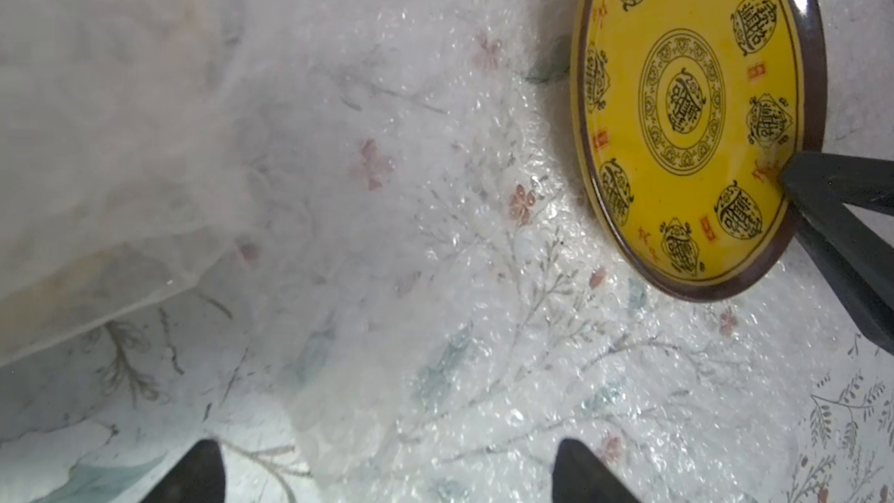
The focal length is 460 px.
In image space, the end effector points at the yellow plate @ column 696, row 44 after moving up.
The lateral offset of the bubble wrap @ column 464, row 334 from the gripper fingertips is two centimetres to the right.
